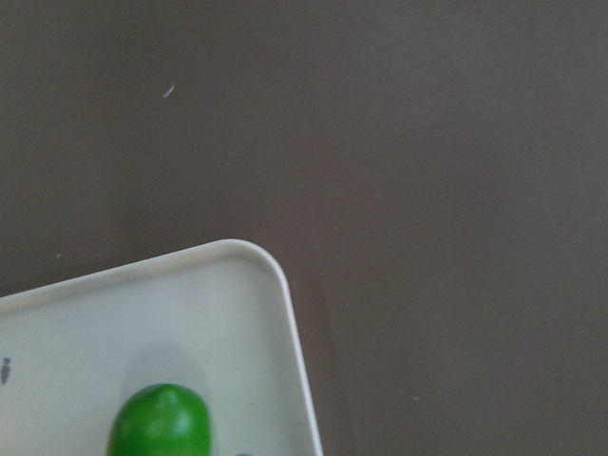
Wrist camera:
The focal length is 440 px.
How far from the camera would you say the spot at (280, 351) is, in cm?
26 cm
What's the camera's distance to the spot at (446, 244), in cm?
24 cm
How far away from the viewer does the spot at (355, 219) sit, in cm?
25 cm
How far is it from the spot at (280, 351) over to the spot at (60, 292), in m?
0.15 m
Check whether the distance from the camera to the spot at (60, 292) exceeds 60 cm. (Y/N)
N
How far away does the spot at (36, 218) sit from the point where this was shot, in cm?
29 cm
